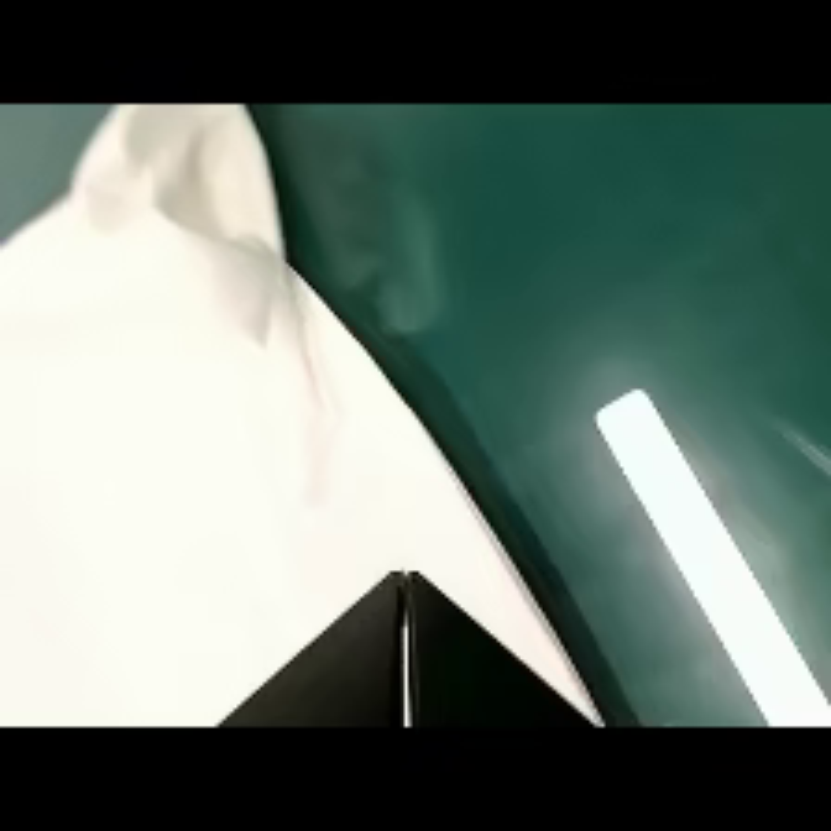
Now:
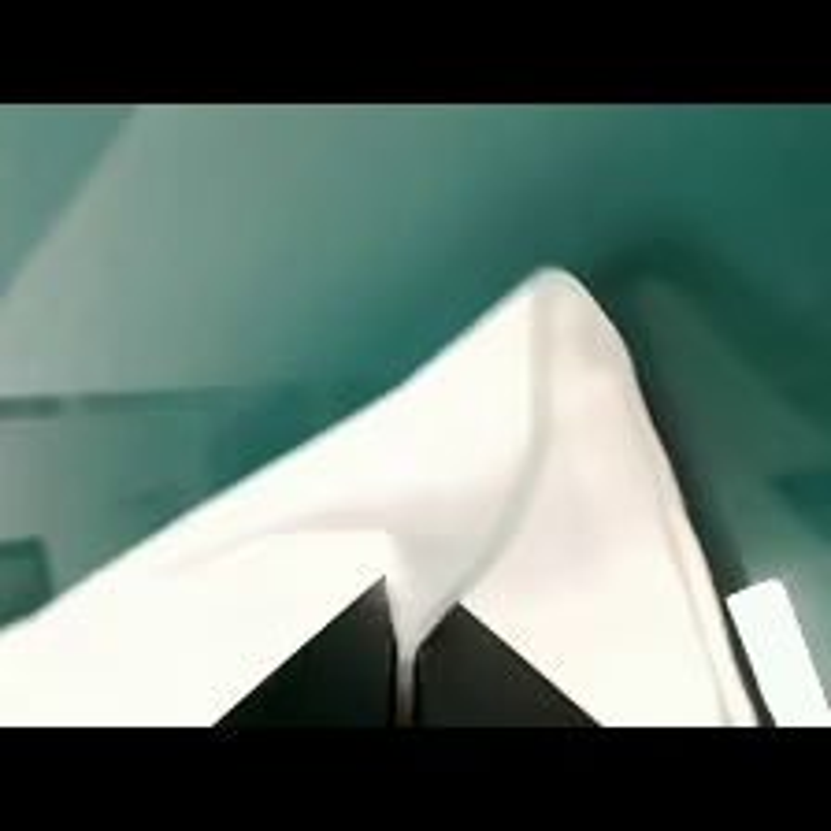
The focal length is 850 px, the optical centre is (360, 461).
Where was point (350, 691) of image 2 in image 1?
on the gripper
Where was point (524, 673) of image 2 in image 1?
on the gripper
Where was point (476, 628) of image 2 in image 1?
on the gripper
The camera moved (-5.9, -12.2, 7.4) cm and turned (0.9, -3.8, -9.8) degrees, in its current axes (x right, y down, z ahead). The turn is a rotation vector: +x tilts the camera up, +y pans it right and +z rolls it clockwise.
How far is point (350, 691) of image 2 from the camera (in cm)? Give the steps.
In image 1: it moves with the camera, so can't triangulate
Depth: about 11.3 cm
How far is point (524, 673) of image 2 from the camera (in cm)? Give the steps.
In image 1: it moves with the camera, so can't triangulate
Depth: about 11.8 cm
